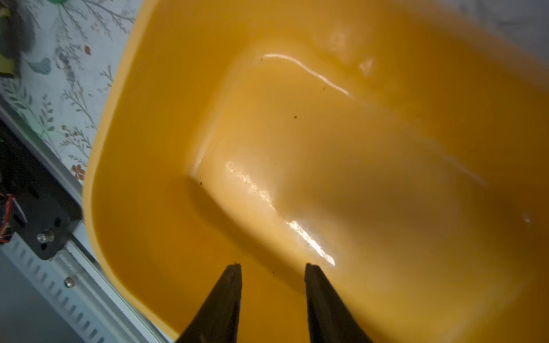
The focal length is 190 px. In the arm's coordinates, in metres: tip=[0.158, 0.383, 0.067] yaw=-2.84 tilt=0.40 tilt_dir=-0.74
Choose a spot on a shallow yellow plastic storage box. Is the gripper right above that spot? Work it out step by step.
Shallow yellow plastic storage box: at (334, 133)
Going straight down, the gripper lands at: (287, 232)
Error right in the image ≈ 0.031 m
Error up in the image ≈ 0.068 m
Image right, in the arm's axes = (cos(yaw), sin(yaw)) = (cos(-2.84), sin(-2.84)) = (-0.955, -0.297)
Image up, in the arm's axes = (-sin(yaw), cos(yaw)) = (0.297, -0.955)
Move = error right · image right + error up · image up = 0.031 · (-0.955, -0.297) + 0.068 · (0.297, -0.955) = (-0.009, -0.074) m
Target = tip + move = (0.158, 0.383) + (-0.009, -0.074) = (0.149, 0.309) m
Length of the move = √((-0.009)² + (-0.074)²) = 0.075 m
Lined up (within 0.02 m)? 0.075 ≥ 0.02, so no
